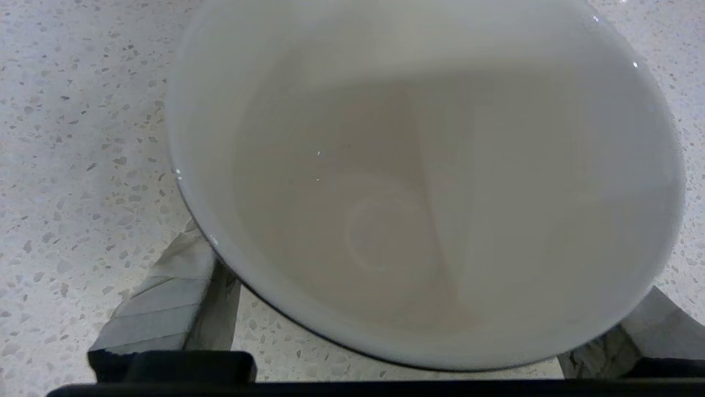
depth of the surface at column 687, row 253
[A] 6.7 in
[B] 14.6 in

A

